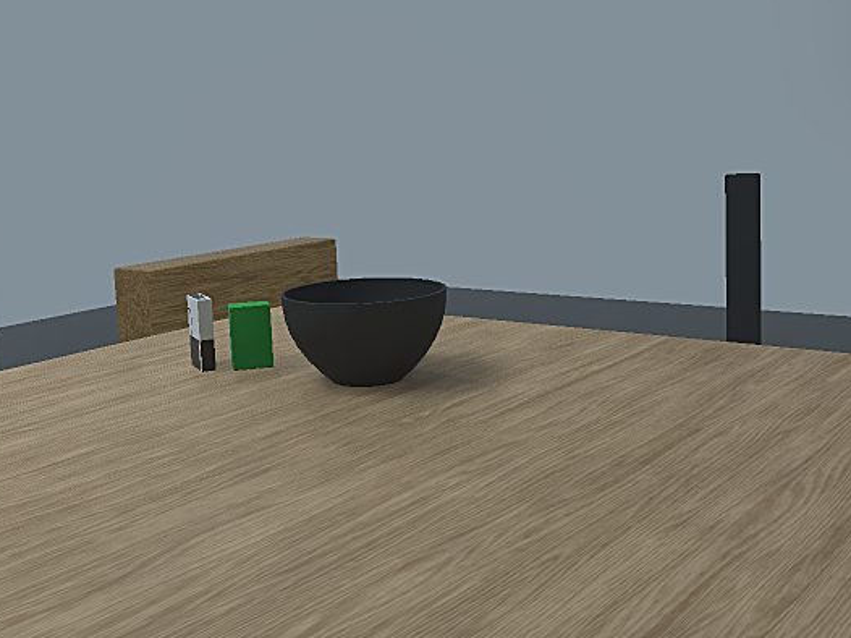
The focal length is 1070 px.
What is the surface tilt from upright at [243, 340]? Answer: 0°
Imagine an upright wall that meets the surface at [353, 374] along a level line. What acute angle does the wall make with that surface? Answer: 43°
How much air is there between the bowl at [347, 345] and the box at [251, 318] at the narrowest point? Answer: 3.8 cm
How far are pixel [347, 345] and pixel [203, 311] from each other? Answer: 18.8 cm
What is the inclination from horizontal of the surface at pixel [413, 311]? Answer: 84°
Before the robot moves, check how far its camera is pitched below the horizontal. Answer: 11°
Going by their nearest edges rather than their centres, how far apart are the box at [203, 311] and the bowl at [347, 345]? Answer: 8.5 cm
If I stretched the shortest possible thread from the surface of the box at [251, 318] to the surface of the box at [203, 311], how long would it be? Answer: 1.6 cm
